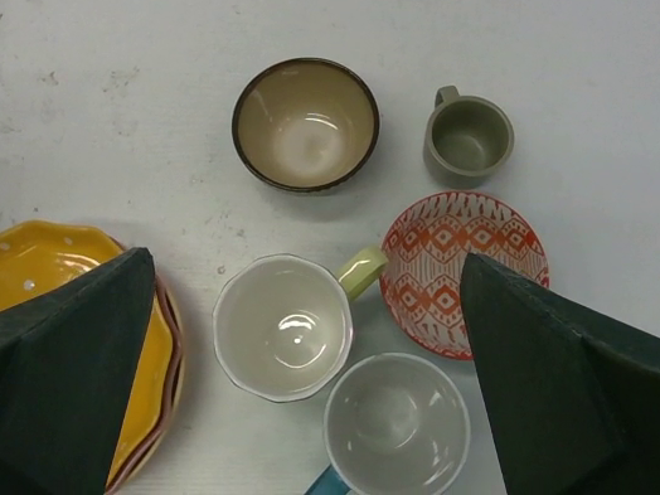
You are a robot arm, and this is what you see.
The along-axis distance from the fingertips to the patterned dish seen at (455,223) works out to 17.0 centimeters.
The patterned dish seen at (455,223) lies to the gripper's right.
